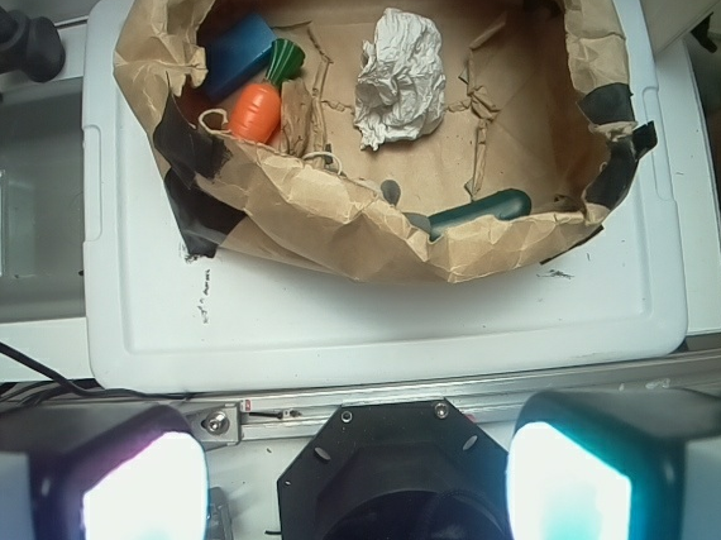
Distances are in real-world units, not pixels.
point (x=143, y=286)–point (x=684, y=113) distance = 40.5 cm
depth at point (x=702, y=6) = 23.8 cm
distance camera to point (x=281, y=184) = 16.7 cm
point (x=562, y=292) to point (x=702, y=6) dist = 20.0 cm
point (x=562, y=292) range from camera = 27.7 cm
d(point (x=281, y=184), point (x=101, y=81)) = 21.7 cm
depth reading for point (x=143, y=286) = 27.2 cm
